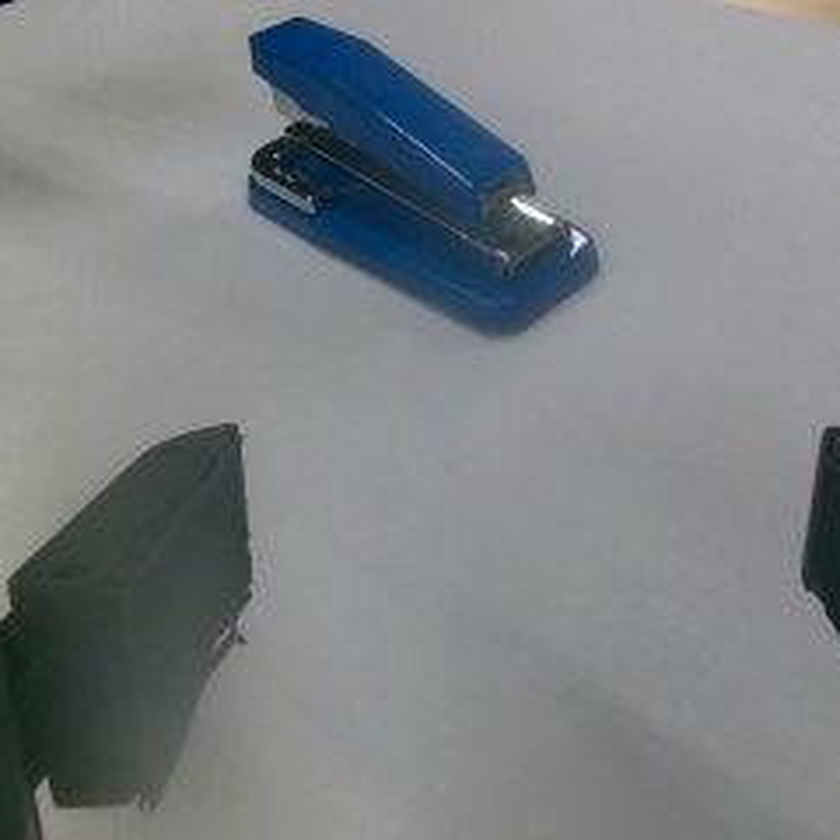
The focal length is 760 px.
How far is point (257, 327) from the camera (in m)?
0.234
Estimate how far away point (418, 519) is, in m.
0.180
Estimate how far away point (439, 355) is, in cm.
21.8
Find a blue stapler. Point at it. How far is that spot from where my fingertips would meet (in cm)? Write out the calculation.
Where the fingertips would meet: at (517, 463), depth ~ 11.2 cm
Blue stapler: at (390, 180), depth ~ 24.0 cm
Forward = object depth - fingertip depth = 24.0 - 11.2 = 12.8 cm
Right of the fingertips ~ -3.0 cm
Down from the fingertips ~ -8.2 cm
Distance = sqrt(forward**2 + right**2 + down**2) = sqrt(12.8**2 + (-3.0)**2 + (-8.2)**2) = 15.5 cm
